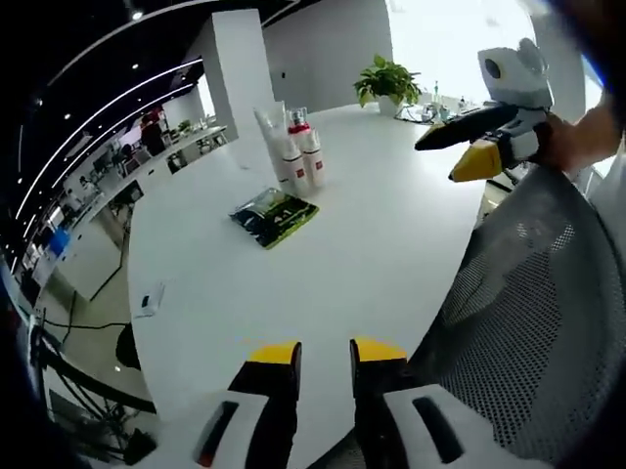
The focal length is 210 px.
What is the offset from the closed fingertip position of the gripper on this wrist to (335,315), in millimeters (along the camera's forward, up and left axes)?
(94, -25, -17)

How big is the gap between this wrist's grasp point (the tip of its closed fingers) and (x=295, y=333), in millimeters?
98

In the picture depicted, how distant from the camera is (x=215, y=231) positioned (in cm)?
36.3

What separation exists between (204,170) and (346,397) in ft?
2.725

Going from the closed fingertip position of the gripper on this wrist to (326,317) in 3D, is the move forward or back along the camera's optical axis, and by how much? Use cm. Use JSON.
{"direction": "forward", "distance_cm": 9.3}

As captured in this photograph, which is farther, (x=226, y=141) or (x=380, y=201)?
(x=226, y=141)

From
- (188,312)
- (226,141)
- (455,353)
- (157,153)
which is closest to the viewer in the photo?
(455,353)

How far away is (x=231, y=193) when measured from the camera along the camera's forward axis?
0.462 metres

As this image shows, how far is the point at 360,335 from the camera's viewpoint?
0.196 metres

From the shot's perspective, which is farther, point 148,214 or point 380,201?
point 148,214

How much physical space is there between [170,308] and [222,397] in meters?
0.279

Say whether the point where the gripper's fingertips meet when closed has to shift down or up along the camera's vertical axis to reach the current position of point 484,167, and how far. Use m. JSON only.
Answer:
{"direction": "up", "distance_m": 0.111}

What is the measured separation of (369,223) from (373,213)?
0.026m

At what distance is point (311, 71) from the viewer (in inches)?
90.46

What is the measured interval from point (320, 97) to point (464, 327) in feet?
11.035

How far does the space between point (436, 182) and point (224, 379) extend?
1.644 feet

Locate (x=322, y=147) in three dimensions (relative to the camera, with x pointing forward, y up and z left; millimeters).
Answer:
(608, 319, 2)

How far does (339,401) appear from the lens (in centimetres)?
15.1

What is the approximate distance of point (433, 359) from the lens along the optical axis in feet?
0.534

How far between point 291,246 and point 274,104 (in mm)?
258

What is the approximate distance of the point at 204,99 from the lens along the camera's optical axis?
3705mm

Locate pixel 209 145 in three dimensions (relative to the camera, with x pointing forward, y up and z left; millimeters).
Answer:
(4053, 2481, 2760)

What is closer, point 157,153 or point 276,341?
point 276,341

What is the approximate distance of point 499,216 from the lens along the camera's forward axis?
0.228 meters

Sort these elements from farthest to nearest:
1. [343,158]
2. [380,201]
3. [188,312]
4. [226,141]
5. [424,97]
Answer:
[226,141]
[424,97]
[343,158]
[380,201]
[188,312]

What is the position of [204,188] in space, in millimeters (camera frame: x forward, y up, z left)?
(534, 177, 356)

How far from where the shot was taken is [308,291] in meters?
0.245
